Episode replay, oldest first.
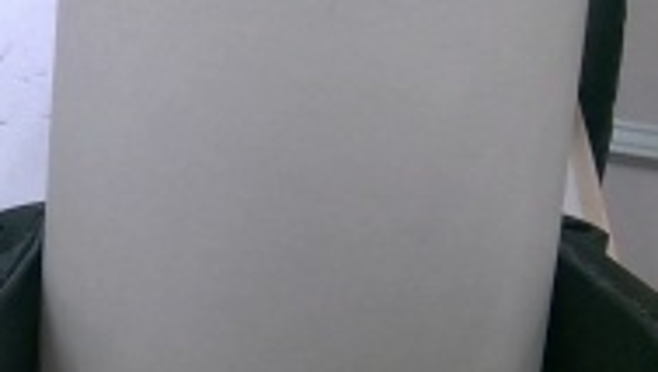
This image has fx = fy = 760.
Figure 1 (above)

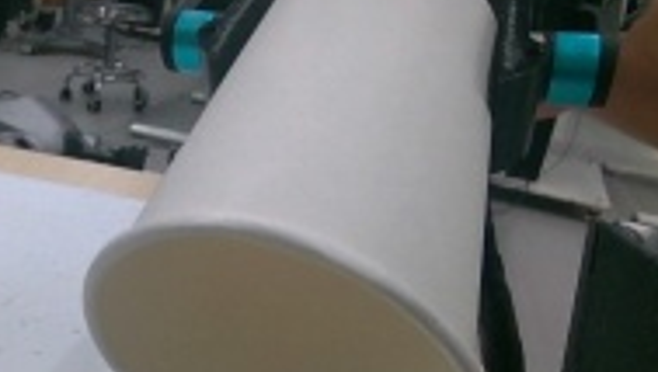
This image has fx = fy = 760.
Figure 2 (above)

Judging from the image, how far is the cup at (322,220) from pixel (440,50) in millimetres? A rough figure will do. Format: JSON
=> {"estimate_mm": 55}
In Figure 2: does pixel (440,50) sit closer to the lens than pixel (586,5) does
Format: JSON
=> {"estimate": true}
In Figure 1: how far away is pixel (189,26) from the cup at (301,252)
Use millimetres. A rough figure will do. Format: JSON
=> {"estimate_mm": 23}
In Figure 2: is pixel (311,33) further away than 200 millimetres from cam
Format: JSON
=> {"estimate": false}
